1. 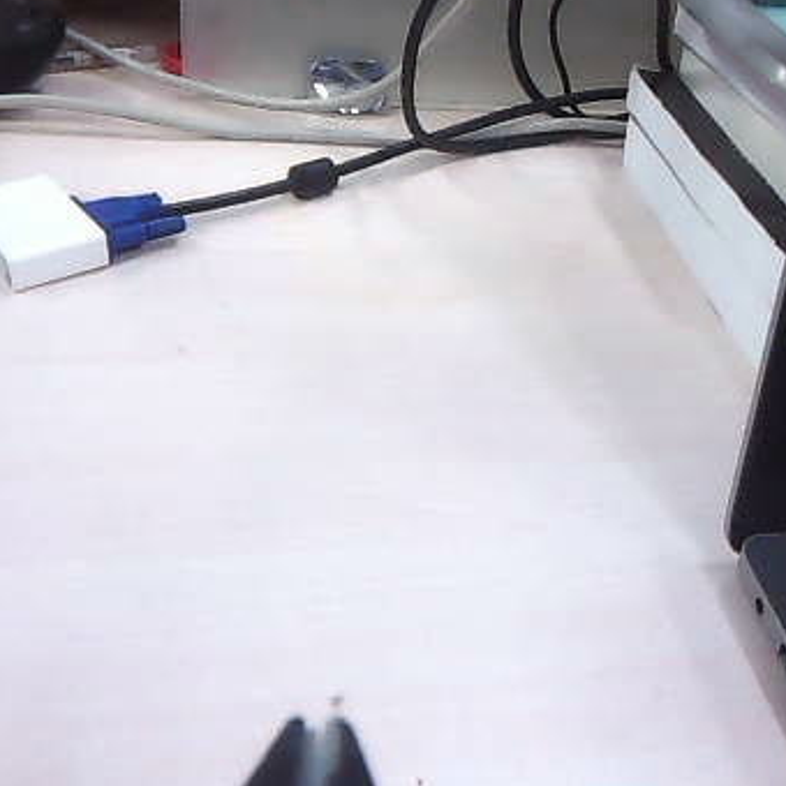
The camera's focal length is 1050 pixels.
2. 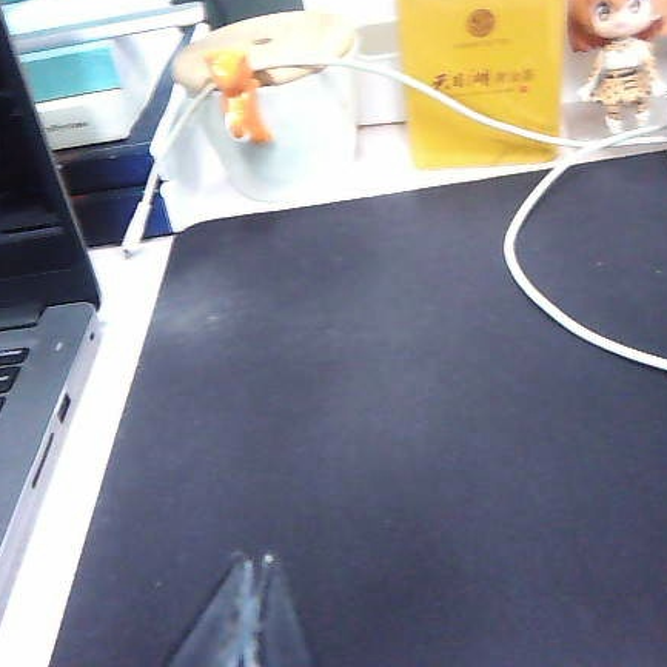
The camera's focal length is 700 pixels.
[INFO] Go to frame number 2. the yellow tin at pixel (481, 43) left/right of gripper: right
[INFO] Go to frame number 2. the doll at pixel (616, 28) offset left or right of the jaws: 0.152 m right
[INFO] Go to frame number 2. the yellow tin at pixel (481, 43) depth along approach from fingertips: 0.319 m
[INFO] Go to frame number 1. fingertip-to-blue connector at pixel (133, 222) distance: 0.348 m
